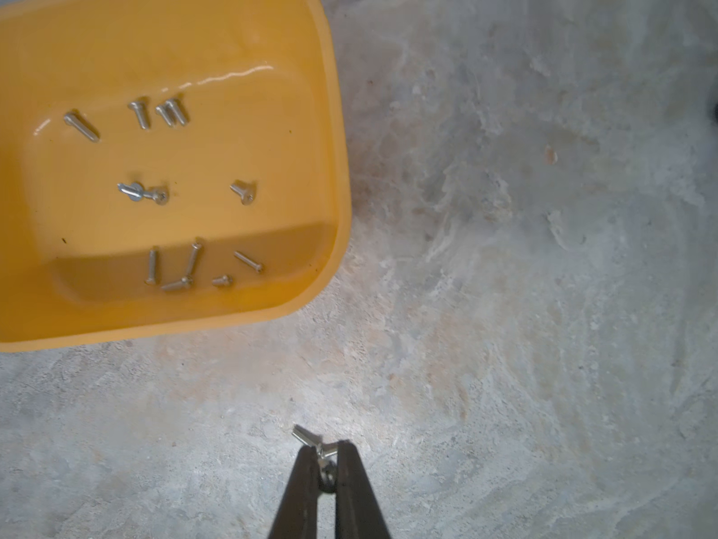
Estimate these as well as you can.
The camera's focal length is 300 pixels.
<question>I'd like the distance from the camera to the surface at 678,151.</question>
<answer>The depth is 213mm.</answer>
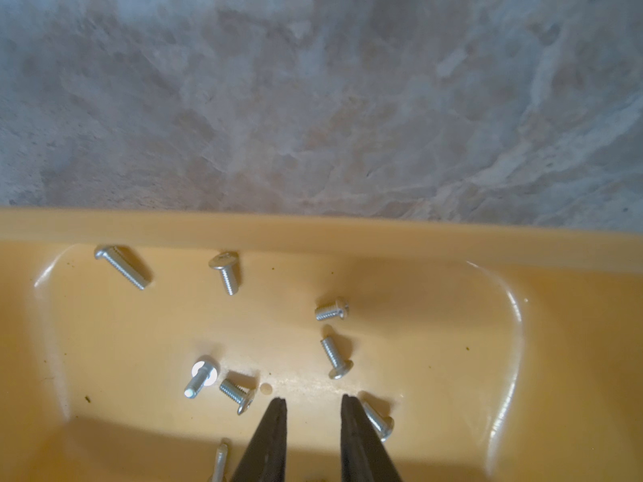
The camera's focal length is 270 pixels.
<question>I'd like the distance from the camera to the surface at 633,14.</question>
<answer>The depth is 94mm.</answer>
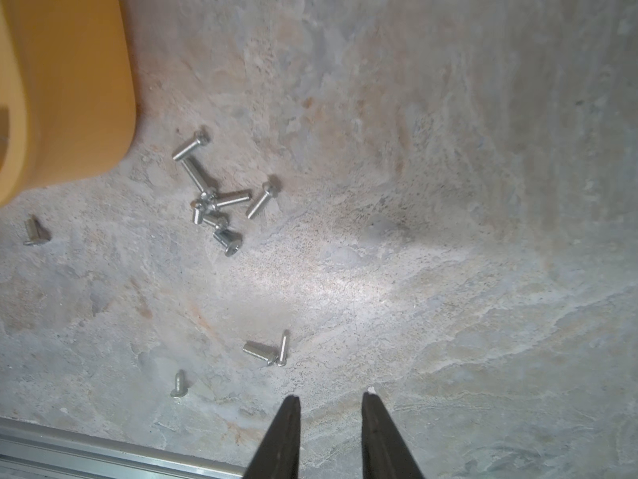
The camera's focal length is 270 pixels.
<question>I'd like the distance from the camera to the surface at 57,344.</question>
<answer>The depth is 226mm.</answer>
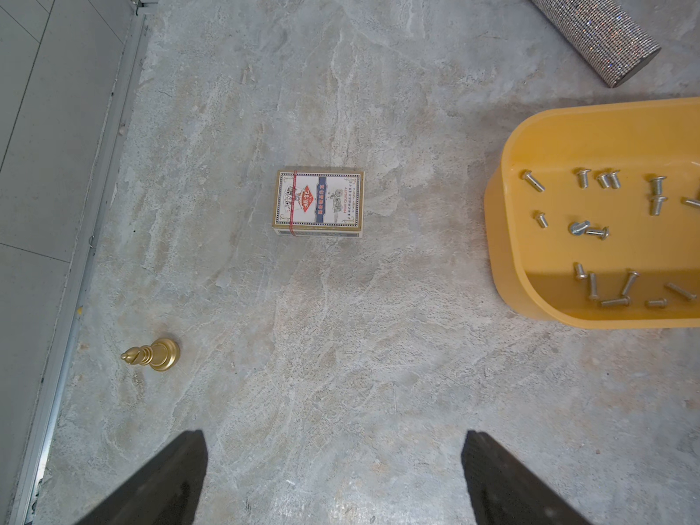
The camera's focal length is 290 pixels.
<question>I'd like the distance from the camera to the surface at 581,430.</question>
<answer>The depth is 250mm.</answer>
